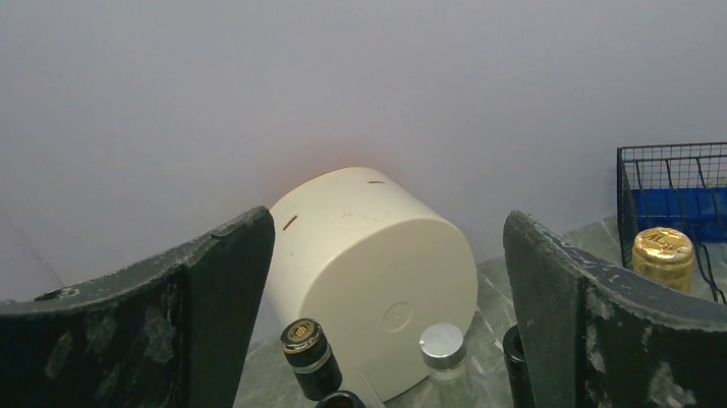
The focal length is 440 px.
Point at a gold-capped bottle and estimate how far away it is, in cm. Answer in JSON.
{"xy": [662, 250], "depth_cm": 22.8}
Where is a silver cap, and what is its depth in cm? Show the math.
Position in the image: (443, 347)
Endpoints: (437, 324), (448, 368)
Size in the image = sqrt((448 - 437)^2 + (368 - 324)^2) = 45 px
Actual size ≈ 3.2 cm
Distance = focal length * actual size / size in the image = 440 * 3.2 / 45 = 31.3 cm
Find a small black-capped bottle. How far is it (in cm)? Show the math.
Position in the image: (305, 346)
Endpoints: (292, 367), (331, 349)
Size in the image = sqrt((331 - 292)^2 + (367 - 349)^2) = 43 px
Actual size ≈ 2.7 cm
Distance = focal length * actual size / size in the image = 440 * 2.7 / 43 = 27.6 cm
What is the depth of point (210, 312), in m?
0.10
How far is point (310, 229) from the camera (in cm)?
47.6
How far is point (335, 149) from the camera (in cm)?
60.9
